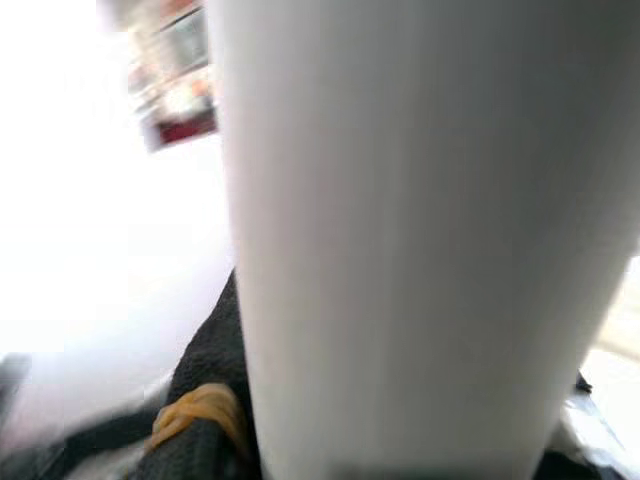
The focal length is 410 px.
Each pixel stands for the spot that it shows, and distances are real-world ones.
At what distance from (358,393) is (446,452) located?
0.061 ft

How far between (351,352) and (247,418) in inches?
1.02

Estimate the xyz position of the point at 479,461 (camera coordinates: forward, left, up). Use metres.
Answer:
(0.066, -0.026, -0.037)

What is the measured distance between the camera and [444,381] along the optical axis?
58mm

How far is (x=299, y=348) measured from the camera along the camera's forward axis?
60 millimetres

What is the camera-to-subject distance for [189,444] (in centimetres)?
6.2

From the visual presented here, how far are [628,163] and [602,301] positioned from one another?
22mm

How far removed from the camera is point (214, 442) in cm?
6.3

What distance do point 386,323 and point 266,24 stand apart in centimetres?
4.1

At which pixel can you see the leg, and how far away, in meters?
(420,241), 0.051 meters

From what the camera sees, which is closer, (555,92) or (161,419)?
(555,92)

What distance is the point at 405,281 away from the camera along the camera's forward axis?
53mm

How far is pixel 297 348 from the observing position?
6.1 cm

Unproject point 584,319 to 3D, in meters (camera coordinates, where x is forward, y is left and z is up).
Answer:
(0.060, -0.039, -0.013)

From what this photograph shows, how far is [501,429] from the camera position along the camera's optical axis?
64 millimetres

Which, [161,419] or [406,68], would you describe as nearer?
[406,68]

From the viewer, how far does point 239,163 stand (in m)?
0.059
